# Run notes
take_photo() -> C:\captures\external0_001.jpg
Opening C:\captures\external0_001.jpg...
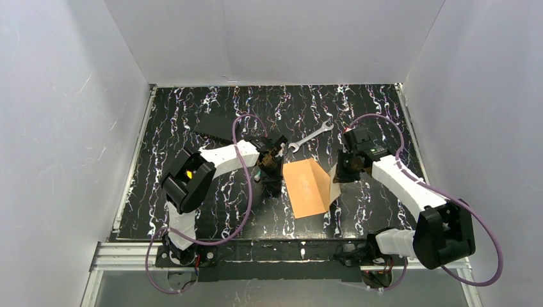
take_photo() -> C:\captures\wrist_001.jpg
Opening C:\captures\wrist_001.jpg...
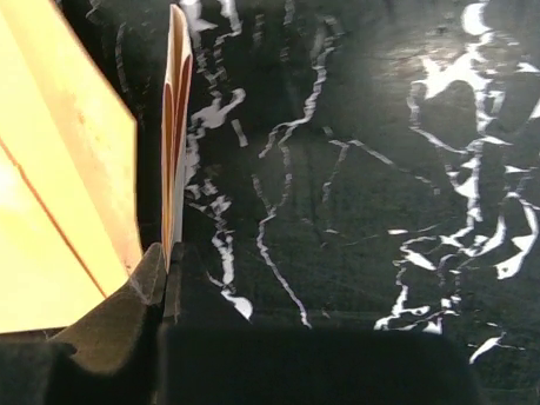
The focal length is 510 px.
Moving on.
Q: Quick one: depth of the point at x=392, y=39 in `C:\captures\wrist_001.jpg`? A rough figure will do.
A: ~17 centimetres.
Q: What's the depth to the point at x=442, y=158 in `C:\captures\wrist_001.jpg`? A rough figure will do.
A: ~19 centimetres.
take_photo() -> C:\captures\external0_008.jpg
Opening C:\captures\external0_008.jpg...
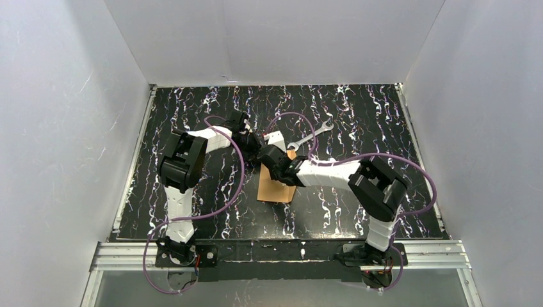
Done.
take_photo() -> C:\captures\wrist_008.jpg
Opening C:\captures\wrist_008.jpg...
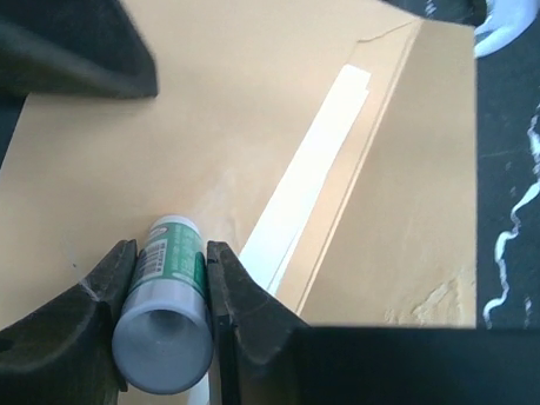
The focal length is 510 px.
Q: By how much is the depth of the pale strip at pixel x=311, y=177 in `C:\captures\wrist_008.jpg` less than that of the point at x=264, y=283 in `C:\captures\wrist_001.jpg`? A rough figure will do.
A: 6 centimetres.
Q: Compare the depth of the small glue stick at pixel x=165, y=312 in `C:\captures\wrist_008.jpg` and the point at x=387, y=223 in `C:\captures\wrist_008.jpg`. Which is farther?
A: The point at x=387, y=223 in `C:\captures\wrist_008.jpg`.
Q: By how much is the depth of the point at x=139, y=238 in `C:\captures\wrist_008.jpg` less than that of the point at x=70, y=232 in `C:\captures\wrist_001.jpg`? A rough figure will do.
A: 7 centimetres.
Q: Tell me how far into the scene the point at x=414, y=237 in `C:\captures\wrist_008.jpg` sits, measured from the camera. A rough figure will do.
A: ~18 centimetres.
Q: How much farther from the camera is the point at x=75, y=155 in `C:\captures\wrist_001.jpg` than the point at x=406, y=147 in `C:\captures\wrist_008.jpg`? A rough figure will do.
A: 3 centimetres.
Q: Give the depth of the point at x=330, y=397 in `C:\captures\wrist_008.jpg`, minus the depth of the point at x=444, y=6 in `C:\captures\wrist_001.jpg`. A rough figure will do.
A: -13 centimetres.
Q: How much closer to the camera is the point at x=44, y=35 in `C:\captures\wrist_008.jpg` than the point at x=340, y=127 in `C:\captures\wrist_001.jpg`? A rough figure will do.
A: 8 centimetres.
